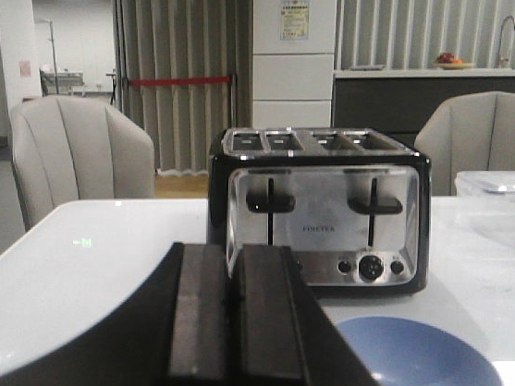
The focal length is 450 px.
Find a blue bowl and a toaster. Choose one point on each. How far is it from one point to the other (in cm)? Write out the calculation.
Blue bowl: pixel (421, 366), depth ≈ 38.9 cm
Toaster: pixel (324, 209), depth ≈ 51.2 cm
Offset across the image ≈ 13.6 cm
Depth offset = 51.2 - 38.9 = 12.3 cm
Straight-line distance = √(offset across the image² + depth offset²) = √(13.6² + 12.3²) = 18.3 cm
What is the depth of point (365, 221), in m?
0.514
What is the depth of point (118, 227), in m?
0.786
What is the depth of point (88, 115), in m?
1.571
